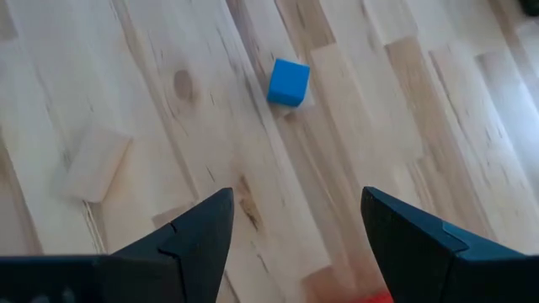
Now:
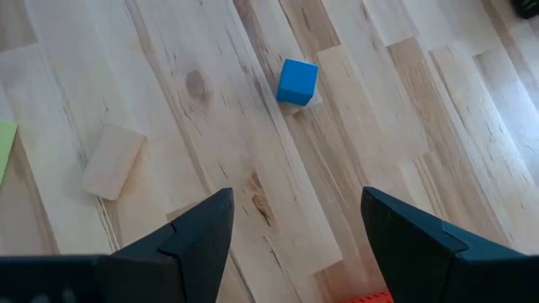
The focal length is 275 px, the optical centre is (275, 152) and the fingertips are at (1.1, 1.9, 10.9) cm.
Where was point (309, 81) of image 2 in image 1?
[301, 82]
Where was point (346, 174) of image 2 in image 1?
[337, 178]
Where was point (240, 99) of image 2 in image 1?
[229, 100]
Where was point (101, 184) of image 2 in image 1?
[85, 186]
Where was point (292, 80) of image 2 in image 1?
[283, 81]
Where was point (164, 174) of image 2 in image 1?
[150, 176]
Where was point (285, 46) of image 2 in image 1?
[277, 44]
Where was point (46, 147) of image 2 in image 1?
[29, 148]
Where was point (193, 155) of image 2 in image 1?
[179, 157]
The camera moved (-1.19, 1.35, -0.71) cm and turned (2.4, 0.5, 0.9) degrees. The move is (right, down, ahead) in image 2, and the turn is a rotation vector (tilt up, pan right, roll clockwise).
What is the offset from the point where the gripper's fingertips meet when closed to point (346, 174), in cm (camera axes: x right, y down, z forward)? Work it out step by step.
In image 1: (337, 178)
Lens distortion: small
With the camera's turn undone = (337, 178) rotated by (-2.4, -0.5, -0.9) degrees = (335, 189)
Parallax in y = 189 − 174 = 15 px
Pixels from centre = 189 − 152 = 37 px
Depth = (focal length × move down − pixels from centre × move ahead) / parallax = (275 × 1.35 − 37 × (-0.71)) / 15 = (371.25 − (-26.27)) / 15 = 397.52 / 15 = 26.5 cm
Right of the camera = (x − centre x) × depth / focal length = (346 − 275) × 26.5 / 275 = 6.8 cm
Down from the camera = (y − centre y) × depth / focal length = (174 − 152) × 26.5 / 275 = 2.1 cm
From the fingertips = (right, down, depth) − fingertips = (6.8, 2.1, 26.5) − (1.1, 1.9, 10.9) = (5.7, 0.2, 15.6) cm
Between the fingers? no
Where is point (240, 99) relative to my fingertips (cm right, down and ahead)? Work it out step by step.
In image 1: (229, 100)
Lens distortion: small
With the camera's turn undone = (229, 100) rotated by (-2.4, -0.5, -0.9) degrees = (226, 113)
Parallax in x = 226 − 240 = -14 px
Pixels from centre = 226 − 275 = -49 px
Depth = (focal length × move right − pixels from centre × move ahead) / parallax = (275 × (-1.19) − (-49) × (-0.71)) / (-14) = (-327.25 − 34.79) / (-14) = -362.04 / (-14) = 25.9 cm
Right of the camera = (x − centre x) × depth / focal length = (240 − 275) × 25.9 / 275 = -3.3 cm
Down from the camera = (y − centre y) × depth / focal length = (99 − 152) × 25.9 / 275 = -5.0 cm
From the fingertips = (right, down, depth) − fingertips = (-3.3, -5.0, 25.9) − (1.1, 1.9, 10.9) = (-4.4, -6.9, 15.0) cm
Between the fingers? no
